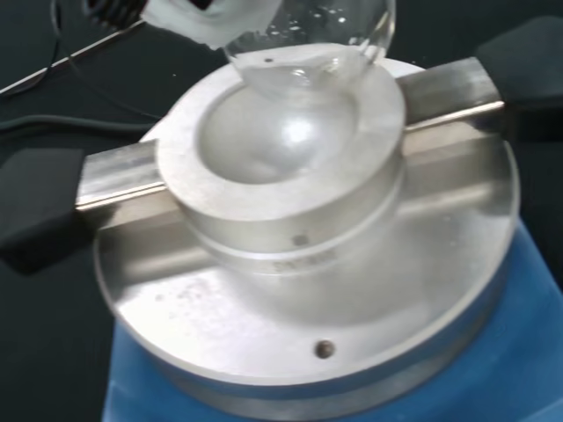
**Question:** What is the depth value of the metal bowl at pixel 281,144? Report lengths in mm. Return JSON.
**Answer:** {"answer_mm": 179}

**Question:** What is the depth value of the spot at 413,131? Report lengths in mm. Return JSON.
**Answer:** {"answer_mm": 159}

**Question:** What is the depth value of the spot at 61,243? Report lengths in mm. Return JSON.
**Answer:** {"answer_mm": 167}

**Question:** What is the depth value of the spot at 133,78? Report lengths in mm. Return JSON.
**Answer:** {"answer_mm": 424}

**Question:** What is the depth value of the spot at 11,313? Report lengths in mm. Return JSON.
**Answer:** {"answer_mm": 300}

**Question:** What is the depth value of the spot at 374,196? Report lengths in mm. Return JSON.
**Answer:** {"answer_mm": 153}

